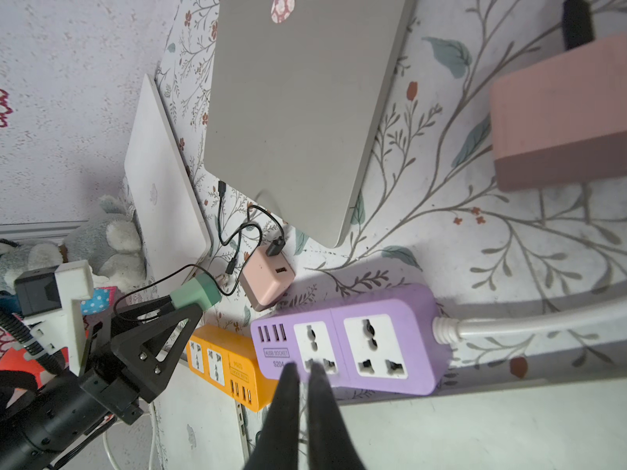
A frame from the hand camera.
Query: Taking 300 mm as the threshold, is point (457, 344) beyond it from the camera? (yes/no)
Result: No.
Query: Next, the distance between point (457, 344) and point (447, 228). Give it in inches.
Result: Just about 2.5 in.
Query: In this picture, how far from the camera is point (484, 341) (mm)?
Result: The depth is 149 mm.
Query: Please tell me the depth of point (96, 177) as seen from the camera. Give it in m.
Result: About 0.594 m.
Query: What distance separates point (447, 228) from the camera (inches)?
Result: That's 6.1 in.
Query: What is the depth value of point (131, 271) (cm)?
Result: Somewhere near 51.4 cm.
